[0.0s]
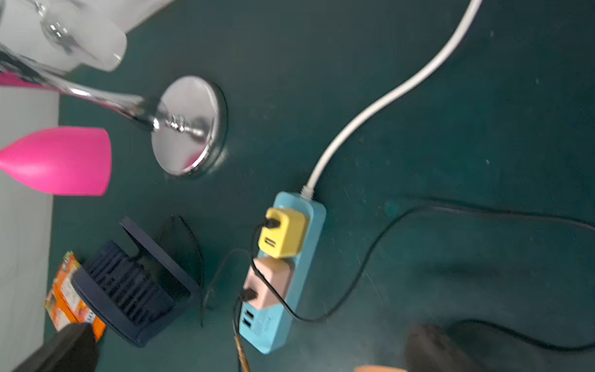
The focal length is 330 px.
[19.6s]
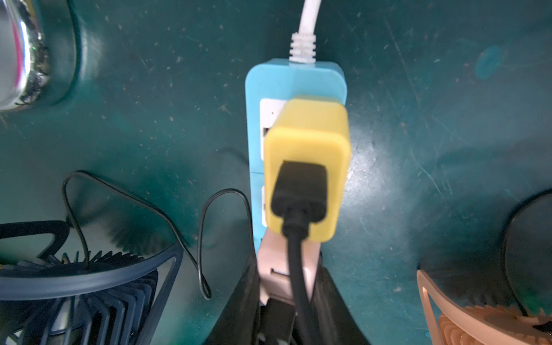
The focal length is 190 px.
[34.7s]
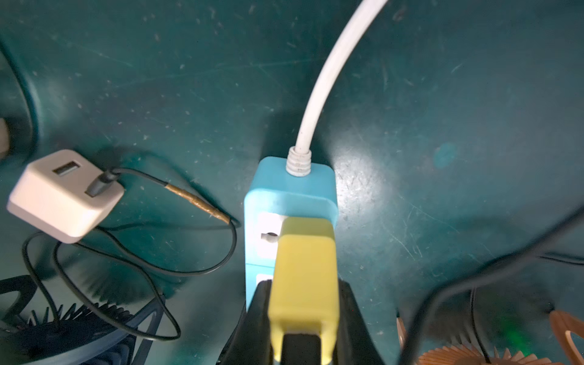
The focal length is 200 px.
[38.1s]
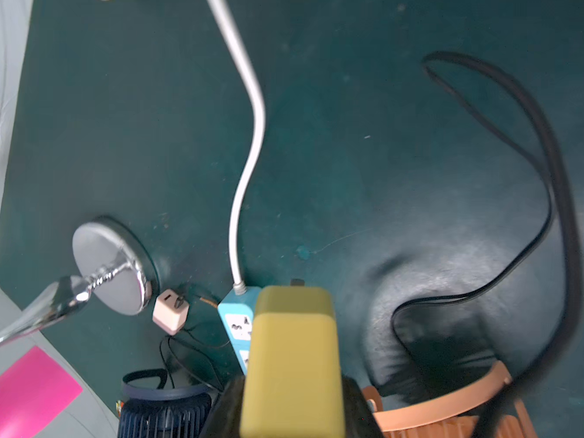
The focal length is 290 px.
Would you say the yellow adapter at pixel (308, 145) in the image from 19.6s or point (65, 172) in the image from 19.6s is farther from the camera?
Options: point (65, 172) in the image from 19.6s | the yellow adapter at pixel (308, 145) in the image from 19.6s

point (65, 172) in the image from 19.6s

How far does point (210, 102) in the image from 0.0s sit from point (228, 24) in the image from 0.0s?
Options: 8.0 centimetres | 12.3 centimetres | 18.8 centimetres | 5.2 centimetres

12.3 centimetres

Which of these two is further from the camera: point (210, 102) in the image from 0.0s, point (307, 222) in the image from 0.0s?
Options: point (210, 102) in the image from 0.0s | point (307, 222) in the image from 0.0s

point (210, 102) in the image from 0.0s

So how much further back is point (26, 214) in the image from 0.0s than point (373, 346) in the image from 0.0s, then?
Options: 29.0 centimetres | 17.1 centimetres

29.0 centimetres

